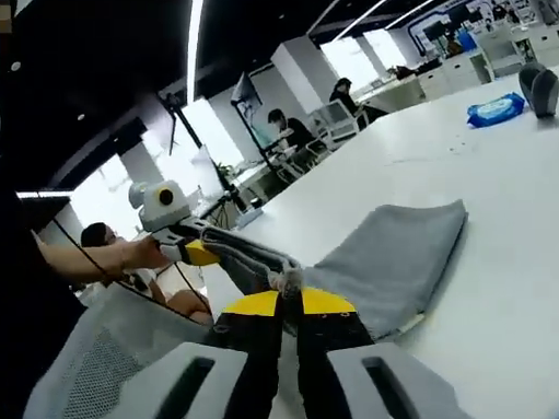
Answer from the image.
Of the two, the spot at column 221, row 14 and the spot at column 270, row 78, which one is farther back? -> The spot at column 270, row 78.
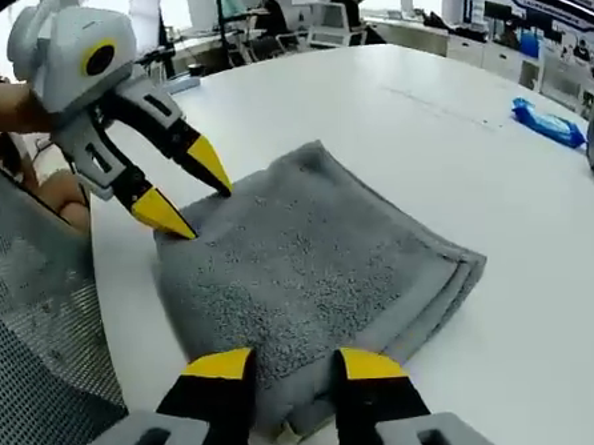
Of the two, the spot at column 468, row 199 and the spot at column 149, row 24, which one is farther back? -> The spot at column 149, row 24.
